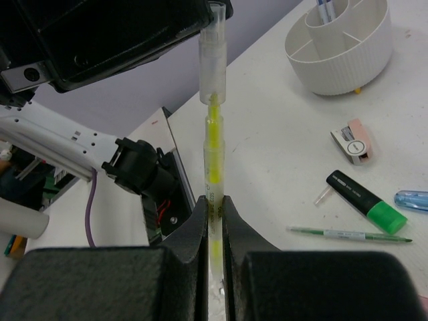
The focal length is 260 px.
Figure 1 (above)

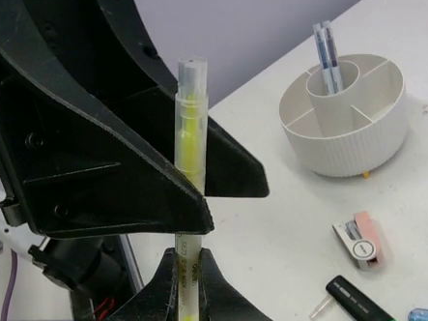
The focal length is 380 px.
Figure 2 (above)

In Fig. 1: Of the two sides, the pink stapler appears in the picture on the right.
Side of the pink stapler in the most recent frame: right.
